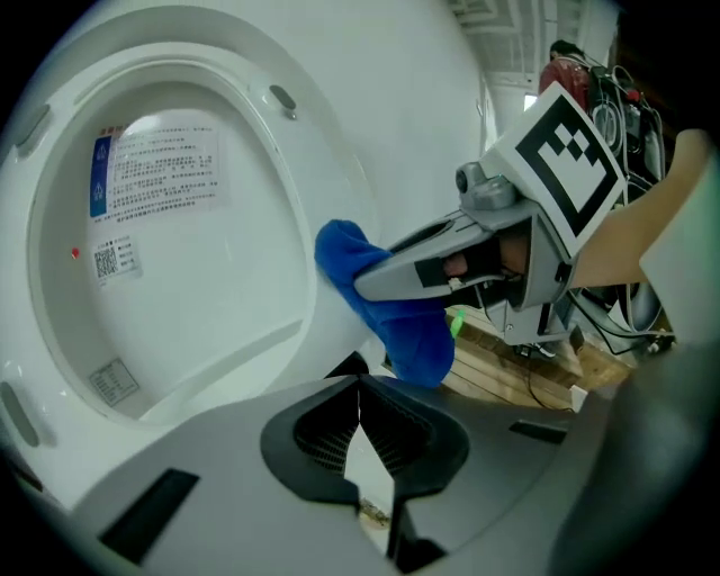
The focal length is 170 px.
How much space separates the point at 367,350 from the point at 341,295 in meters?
0.138

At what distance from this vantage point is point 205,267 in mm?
134

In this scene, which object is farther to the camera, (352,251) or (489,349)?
(489,349)

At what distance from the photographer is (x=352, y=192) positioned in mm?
191

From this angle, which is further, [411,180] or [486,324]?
[486,324]

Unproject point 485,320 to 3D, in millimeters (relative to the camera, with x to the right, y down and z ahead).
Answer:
(704, 175, 825)

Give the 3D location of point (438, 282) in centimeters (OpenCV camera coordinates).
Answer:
(4.8, -0.4, 9.9)

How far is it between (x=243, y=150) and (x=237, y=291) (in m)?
0.163

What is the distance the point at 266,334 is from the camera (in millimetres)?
194

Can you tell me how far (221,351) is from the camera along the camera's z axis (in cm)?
15.1

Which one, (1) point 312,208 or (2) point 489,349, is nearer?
(1) point 312,208

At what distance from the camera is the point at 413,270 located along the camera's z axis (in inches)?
3.98

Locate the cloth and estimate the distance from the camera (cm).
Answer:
[387, 311], 13.1 cm

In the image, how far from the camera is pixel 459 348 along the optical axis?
78.5 cm

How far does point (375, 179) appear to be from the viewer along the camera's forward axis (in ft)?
1.350

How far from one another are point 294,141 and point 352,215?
0.330 ft

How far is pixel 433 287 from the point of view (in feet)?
0.332

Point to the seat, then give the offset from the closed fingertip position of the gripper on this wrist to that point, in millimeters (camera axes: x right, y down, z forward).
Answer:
(293, 170), offset (-70, -164, 23)

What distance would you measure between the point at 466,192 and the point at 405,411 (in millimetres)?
145
